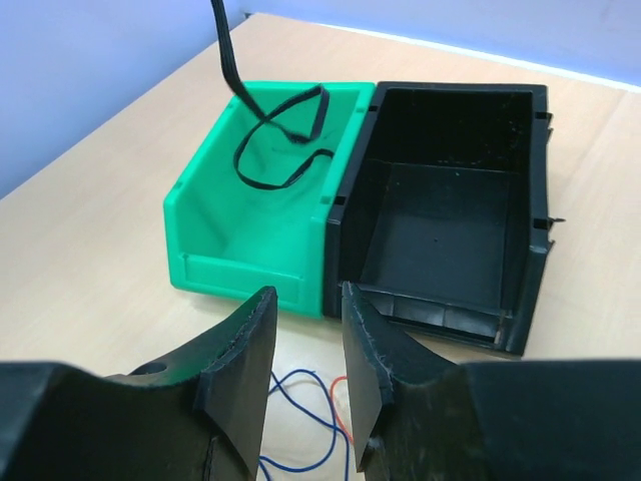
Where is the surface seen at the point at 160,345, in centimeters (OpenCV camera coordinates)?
(-12.3, 7.8, 30.0)

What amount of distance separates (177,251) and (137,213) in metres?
0.14

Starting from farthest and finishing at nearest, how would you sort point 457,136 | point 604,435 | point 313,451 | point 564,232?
point 457,136
point 564,232
point 313,451
point 604,435

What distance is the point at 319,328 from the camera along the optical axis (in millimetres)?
283

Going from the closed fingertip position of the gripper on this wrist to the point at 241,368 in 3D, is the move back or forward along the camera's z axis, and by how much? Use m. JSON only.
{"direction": "back", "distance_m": 0.064}

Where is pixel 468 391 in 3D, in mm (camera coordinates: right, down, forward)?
(12, 12, 32)

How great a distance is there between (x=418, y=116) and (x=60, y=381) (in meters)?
0.31

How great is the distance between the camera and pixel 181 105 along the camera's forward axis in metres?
0.49

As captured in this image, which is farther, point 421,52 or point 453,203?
point 421,52

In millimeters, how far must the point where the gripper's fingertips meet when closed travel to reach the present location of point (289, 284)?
111

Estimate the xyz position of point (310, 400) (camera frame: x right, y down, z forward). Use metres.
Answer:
(-0.007, 0.101, 0.255)

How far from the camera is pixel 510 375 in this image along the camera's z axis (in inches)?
1.30

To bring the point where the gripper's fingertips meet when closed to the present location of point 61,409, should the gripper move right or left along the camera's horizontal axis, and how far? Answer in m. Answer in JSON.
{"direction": "left", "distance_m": 0.017}

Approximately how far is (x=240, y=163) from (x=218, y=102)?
0.592ft

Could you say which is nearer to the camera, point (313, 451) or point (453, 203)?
point (313, 451)

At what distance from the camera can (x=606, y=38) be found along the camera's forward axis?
0.35m

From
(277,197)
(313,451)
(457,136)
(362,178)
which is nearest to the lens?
(313,451)

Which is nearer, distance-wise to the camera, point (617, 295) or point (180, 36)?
point (617, 295)

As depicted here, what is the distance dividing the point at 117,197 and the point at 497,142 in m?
0.37

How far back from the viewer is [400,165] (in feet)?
1.16

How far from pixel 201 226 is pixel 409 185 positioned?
17.5 cm

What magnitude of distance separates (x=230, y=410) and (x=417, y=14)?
0.50m

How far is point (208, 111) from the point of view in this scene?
47.3cm

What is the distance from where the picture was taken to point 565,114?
1.171 feet

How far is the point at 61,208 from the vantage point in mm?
421

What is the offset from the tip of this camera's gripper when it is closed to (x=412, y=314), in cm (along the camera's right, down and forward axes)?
(5.9, 2.3, 8.7)

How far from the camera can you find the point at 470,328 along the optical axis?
0.23 meters
